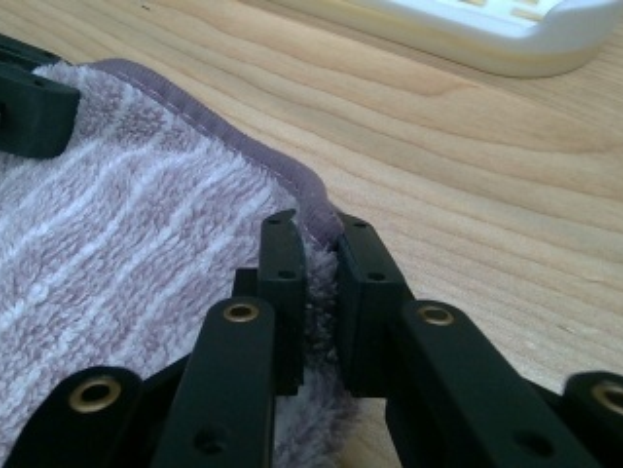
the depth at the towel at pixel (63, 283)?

0.095 meters.

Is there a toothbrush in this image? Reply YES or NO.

NO.

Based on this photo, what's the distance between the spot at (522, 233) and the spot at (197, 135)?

0.097 meters.

